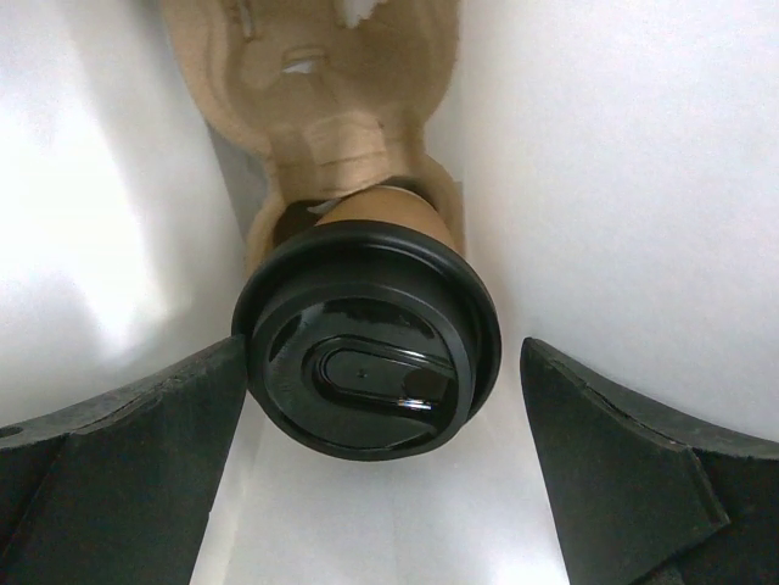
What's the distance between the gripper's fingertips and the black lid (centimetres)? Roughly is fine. 2 centimetres
